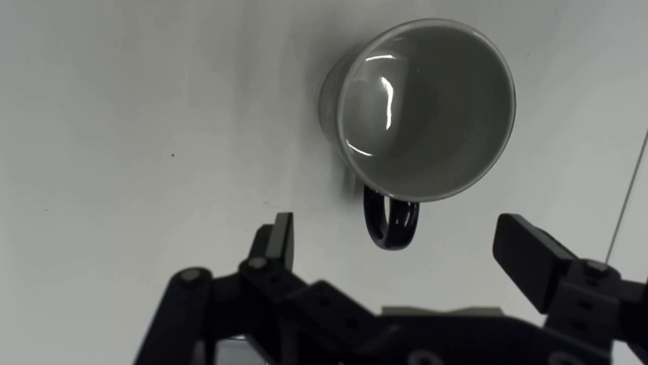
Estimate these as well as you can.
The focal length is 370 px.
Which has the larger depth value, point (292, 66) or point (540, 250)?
point (292, 66)
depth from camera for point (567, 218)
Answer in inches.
Approximately 11.7 inches.
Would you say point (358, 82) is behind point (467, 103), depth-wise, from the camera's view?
Yes
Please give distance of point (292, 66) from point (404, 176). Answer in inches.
Just about 4.3 inches.
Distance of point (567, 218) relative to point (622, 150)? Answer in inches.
About 2.6 inches.
